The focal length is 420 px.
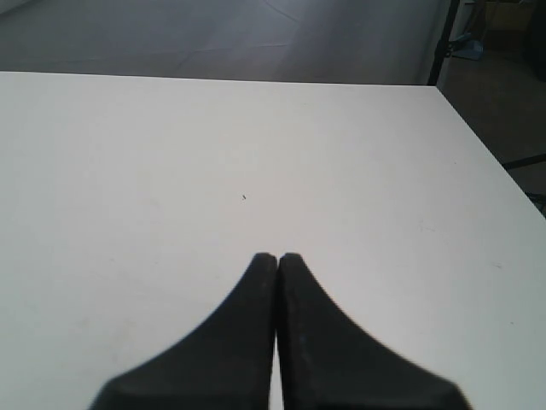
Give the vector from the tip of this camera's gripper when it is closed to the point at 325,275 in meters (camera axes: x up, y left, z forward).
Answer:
(-0.037, -0.042, 0.222)

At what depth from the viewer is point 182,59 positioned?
837 mm

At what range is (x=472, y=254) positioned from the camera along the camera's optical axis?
0.374 m

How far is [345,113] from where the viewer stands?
1.867ft

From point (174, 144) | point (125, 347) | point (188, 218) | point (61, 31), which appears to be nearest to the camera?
point (125, 347)

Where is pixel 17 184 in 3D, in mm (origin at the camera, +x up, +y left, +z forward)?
(4, 243, 406)

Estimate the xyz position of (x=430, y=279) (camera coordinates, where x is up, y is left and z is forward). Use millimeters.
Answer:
(-75, -130, 347)

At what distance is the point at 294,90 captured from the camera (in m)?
0.615

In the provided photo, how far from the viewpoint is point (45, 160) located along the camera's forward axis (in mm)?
438

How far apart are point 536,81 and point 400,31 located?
210.5 centimetres

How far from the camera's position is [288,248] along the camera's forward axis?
13.78 inches

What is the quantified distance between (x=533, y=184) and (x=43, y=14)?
1.705 metres

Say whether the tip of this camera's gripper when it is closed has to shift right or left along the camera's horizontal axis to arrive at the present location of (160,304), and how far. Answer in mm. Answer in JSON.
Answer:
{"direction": "left", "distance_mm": 83}

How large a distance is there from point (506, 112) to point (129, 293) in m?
2.280

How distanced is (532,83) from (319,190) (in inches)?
99.87

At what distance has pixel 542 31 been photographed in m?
2.497

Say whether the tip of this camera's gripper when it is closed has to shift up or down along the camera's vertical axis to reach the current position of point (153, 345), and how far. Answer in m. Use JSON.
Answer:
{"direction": "down", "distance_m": 0.071}

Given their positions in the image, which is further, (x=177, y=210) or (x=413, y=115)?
(x=413, y=115)

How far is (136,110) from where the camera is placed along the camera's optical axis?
53.1 centimetres

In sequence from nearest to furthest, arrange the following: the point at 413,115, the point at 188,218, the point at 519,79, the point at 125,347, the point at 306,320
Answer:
1. the point at 306,320
2. the point at 125,347
3. the point at 188,218
4. the point at 413,115
5. the point at 519,79

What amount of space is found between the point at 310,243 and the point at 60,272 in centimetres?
20.2

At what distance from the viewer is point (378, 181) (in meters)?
0.451

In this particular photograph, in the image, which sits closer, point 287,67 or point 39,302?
point 39,302

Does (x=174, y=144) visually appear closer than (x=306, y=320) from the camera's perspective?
No

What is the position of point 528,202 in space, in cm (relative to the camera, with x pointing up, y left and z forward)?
(-1.5, -26.7, 44.3)

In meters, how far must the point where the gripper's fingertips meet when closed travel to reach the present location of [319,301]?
0.034

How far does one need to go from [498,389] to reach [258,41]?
2.254ft
